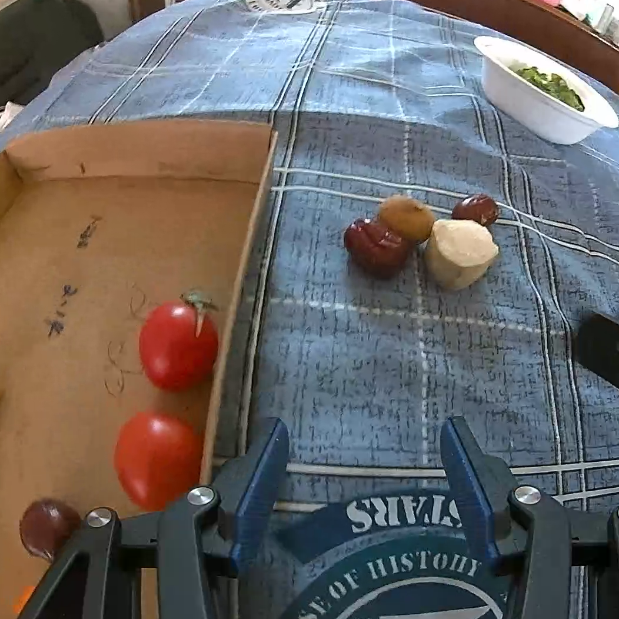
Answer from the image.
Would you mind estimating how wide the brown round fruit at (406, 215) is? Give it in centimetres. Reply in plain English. Around 2.8cm, I'd say.
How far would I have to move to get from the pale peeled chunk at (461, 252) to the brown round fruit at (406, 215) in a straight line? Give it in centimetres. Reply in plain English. Roughly 3.1cm.
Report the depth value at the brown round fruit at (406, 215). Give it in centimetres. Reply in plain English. Its depth is about 16.3cm.
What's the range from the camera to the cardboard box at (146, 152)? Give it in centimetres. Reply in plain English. 15.7cm or so.
